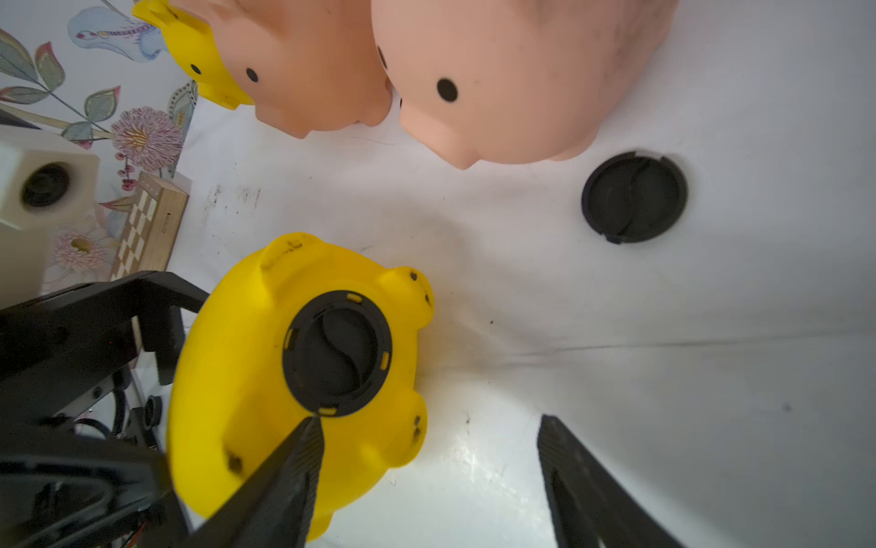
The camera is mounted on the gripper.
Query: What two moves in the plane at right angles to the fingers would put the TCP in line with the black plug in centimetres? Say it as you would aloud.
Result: left: four centimetres / up: zero centimetres
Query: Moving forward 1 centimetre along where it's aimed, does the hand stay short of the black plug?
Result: yes
